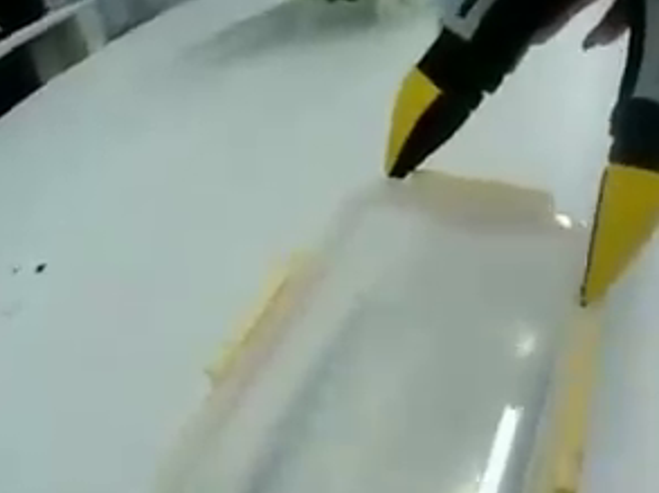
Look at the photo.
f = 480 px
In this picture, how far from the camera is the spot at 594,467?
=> The depth is 16.2 cm.
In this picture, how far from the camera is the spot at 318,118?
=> The depth is 42.0 cm.
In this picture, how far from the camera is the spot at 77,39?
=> The depth is 242.9 cm.
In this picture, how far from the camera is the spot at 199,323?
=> The depth is 26.1 cm.
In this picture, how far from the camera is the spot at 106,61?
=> The depth is 78.8 cm.
